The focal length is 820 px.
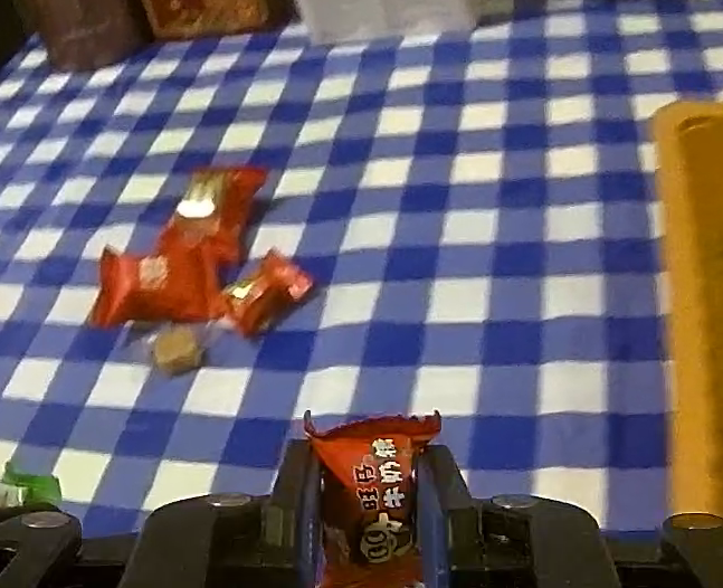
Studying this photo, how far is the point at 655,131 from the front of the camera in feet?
1.168

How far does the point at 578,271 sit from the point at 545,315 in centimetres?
3.4

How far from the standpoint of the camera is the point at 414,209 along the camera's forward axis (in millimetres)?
459

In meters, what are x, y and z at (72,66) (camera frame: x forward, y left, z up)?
(0.697, 0.259, 0.201)

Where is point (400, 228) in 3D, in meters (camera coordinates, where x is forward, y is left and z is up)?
(0.450, -0.021, 0.035)

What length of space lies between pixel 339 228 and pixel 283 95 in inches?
6.75

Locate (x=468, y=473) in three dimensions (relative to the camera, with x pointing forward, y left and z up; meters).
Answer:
(0.326, -0.042, -0.071)

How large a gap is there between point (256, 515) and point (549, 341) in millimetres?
283

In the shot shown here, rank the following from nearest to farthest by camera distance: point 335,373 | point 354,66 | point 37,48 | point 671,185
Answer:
point 671,185
point 335,373
point 354,66
point 37,48

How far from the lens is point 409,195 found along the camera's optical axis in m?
0.469

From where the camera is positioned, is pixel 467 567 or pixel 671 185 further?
pixel 671 185

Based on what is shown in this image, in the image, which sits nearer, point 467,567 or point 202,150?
point 467,567

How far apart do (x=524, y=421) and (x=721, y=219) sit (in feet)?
0.468

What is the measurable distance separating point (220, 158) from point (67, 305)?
0.488 feet

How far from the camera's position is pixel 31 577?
77mm

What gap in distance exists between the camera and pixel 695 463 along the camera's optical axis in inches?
9.16

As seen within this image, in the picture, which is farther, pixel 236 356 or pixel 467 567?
pixel 236 356

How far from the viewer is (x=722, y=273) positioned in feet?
1.197

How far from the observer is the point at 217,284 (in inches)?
17.26

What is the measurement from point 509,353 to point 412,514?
242 millimetres

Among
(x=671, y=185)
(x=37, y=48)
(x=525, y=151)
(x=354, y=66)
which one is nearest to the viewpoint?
(x=671, y=185)

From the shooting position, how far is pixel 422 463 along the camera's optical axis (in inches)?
5.08

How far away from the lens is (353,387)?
37.3 cm
